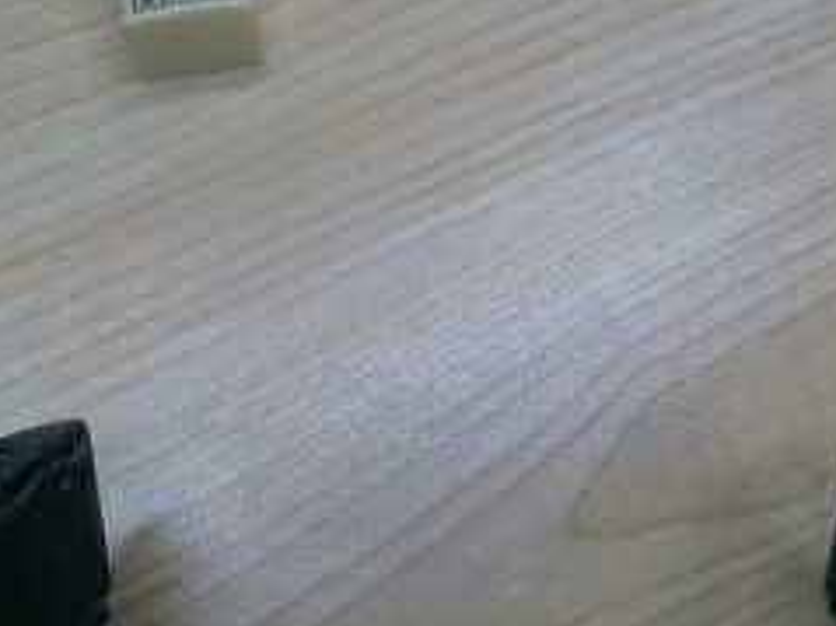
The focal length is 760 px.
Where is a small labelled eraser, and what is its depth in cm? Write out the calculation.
Location: (194, 33)
Edge pixels: (127, 33), (260, 33)
Apparent size = 260 − 127 = 133 px
Real size ≈ 2.2 cm
Depth = focal length × real size ÷ apparent size = 760 × 2.2 ÷ 133 = 12.6 cm
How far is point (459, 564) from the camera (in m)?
0.099
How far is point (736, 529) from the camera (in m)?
0.101
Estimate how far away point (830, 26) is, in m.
0.145
